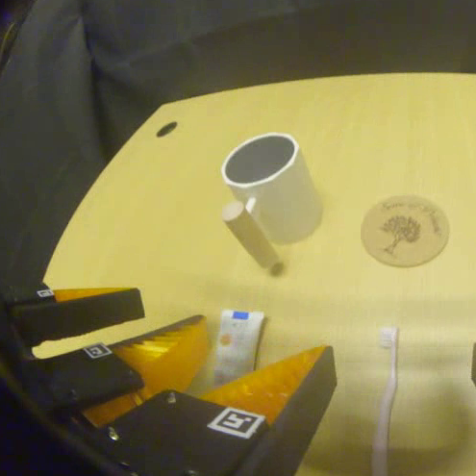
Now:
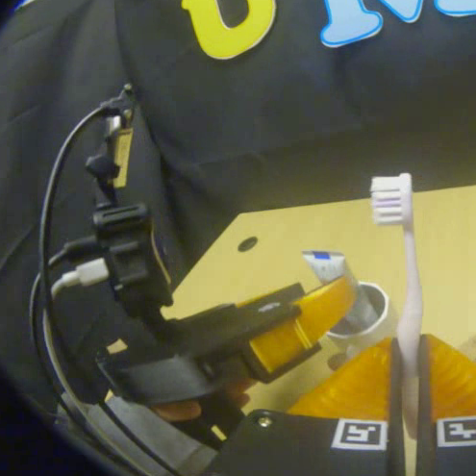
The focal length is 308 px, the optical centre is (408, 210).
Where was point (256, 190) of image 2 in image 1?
[183, 79]
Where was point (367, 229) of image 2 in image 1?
[287, 106]
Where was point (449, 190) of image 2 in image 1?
[373, 76]
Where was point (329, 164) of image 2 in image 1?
[257, 52]
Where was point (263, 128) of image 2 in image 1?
[199, 19]
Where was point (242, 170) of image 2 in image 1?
[171, 63]
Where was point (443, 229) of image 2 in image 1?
[362, 111]
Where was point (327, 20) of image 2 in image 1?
out of view
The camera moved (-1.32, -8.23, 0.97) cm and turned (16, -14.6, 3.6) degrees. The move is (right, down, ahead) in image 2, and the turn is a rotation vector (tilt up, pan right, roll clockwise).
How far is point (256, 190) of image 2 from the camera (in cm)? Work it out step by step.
Match in image 1: (183, 79)
Lens distortion: too large to triangulate
Depth by eye ≈ 72.4 cm
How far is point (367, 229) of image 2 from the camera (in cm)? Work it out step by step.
Match in image 1: (287, 106)
Lens distortion: too large to triangulate
Depth by eye ≈ 58.0 cm
